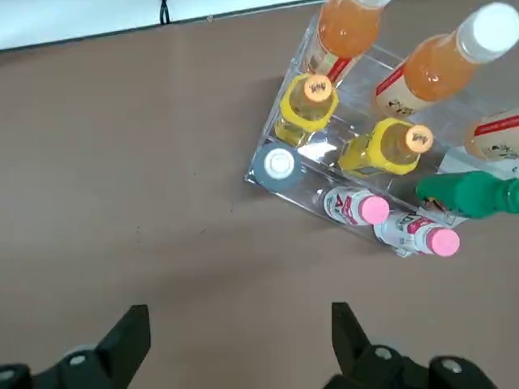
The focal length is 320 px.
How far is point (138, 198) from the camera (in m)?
0.625
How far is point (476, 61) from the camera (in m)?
0.259
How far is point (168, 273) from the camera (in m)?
0.629
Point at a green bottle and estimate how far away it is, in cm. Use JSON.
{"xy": [474, 194], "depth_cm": 40.0}
